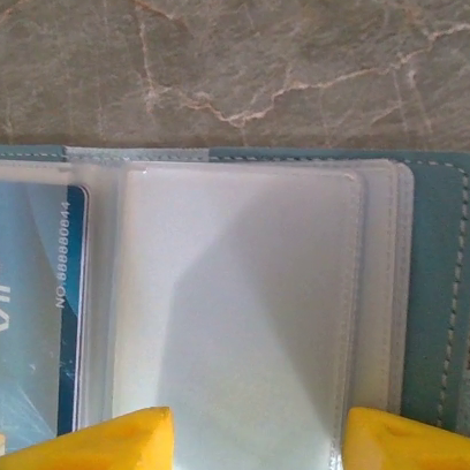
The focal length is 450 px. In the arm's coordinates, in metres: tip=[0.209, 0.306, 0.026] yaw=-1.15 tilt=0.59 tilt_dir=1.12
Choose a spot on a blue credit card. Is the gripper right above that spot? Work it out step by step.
Blue credit card: at (7, 240)
Where the gripper would land: (266, 426)
Offset right in the picture ~ -0.073 m
Offset up in the picture ~ 0.039 m
Picture right, in the arm's axes = (cos(yaw), sin(yaw)) = (cos(-1.15), sin(-1.15)) = (0.408, -0.913)
Picture up, in the arm's axes = (-sin(yaw), cos(yaw)) = (0.913, 0.408)
Move = offset right * picture right + offset up * picture up = -0.073 * (0.408, -0.913) + 0.039 * (0.913, 0.408) = (0.006, 0.083) m
Goal = tip + move = (0.209, 0.306) + (0.006, 0.083) = (0.215, 0.389) m
Distance to move = sqrt(0.006**2 + 0.083**2) = 0.083 m
Lined up (within 0.02 m)? 0.083 >= 0.02, so no
